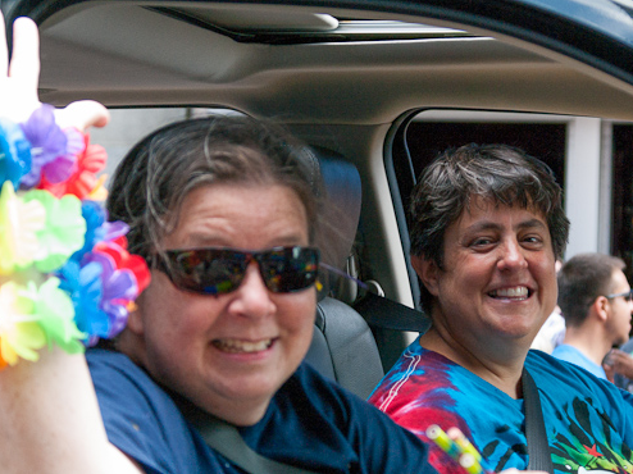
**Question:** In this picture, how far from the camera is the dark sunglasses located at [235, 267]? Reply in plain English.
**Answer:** The camera sees the dark sunglasses located at [235, 267] at a depth of 129 cm.

